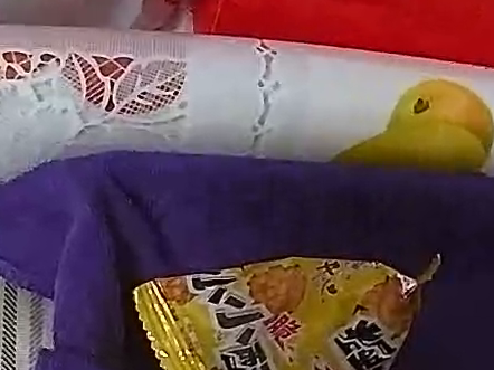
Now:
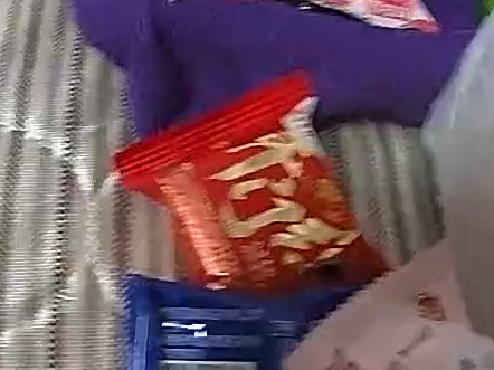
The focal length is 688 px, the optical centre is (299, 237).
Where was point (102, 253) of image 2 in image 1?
out of view
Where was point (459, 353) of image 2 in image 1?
out of view
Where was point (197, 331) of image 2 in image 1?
out of view
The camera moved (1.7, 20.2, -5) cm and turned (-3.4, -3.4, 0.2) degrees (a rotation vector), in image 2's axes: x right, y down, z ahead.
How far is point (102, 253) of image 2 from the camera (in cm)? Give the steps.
Same point in image 1: out of view, so can't triangulate
Depth by eye ≈ 17.1 cm
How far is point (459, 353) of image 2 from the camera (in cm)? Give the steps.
Same point in image 1: out of view, so can't triangulate
Depth by eye ≈ 15.3 cm
